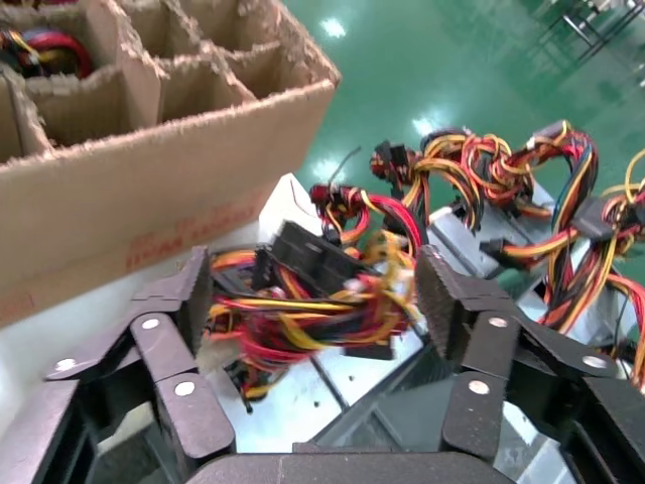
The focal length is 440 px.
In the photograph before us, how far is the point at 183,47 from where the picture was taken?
0.447m

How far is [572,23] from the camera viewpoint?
118.11 inches

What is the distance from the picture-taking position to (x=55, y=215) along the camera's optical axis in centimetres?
33.1

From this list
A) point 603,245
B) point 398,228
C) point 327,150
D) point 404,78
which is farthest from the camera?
point 404,78

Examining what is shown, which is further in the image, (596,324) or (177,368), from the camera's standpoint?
(596,324)

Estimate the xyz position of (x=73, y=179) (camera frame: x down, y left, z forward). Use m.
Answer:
(-0.046, 0.185, 0.310)

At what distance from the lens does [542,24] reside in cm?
296.3

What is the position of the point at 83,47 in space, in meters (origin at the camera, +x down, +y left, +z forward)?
(-0.174, 0.214, 0.374)

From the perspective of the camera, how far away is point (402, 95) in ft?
6.834

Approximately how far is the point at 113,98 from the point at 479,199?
0.342 meters

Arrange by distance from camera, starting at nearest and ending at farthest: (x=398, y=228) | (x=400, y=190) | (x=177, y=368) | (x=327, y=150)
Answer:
(x=177, y=368), (x=398, y=228), (x=400, y=190), (x=327, y=150)

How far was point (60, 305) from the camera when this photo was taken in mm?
465

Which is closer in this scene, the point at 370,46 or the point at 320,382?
the point at 320,382

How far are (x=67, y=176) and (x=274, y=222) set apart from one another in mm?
345

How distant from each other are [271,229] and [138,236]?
215mm

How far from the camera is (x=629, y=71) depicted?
303.3 centimetres

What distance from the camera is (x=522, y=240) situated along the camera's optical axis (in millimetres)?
406

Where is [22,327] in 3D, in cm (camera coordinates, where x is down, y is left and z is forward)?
(9.1, 31.9, 43.8)

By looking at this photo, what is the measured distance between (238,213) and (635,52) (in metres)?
3.658

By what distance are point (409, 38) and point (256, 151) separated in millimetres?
2174

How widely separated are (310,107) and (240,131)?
8.5 cm

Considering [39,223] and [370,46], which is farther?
[370,46]

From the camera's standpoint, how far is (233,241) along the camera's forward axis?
59.1 cm
